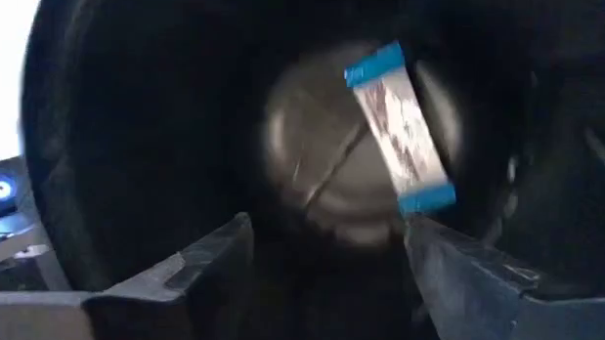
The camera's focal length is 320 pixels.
Operator: Estimate how far from the lens the surface at x=402, y=204 is.
Robot: Close to 0.199 m.
Operator: Estimate how far from the lens the surface at x=282, y=149 is.
Robot: Close to 0.212 m.
Operator: Estimate how far from the lens the surface at x=305, y=164 is.
Robot: Close to 0.211 m.
Operator: Estimate how far from the lens the surface at x=385, y=216 is.
Robot: Close to 0.206 m.
Operator: Estimate how far from the lens the surface at x=279, y=136 is.
Robot: Close to 0.210 m.
Operator: Estimate how far from the lens the surface at x=295, y=63 is.
Robot: Close to 0.191 m.
Operator: How far is the surface at x=336, y=165 from where the picture was taken?
Robot: The depth is 0.206 m.
